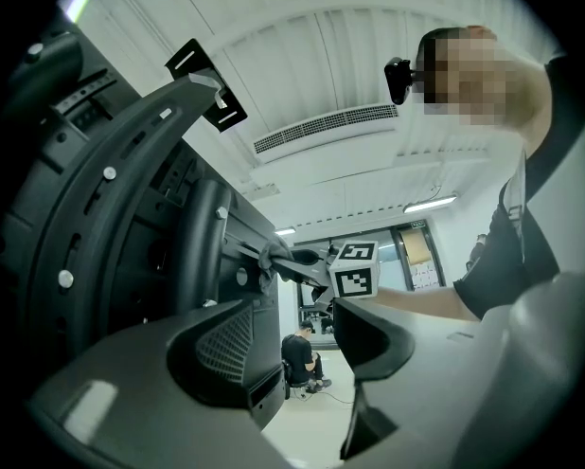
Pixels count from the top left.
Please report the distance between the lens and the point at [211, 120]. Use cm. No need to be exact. 32 cm
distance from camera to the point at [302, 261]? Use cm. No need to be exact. 30 cm
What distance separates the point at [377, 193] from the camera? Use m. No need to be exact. 2.46 m
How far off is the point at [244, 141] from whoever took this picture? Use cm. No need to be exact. 141 cm
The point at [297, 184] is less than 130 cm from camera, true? no
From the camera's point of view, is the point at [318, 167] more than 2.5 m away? no
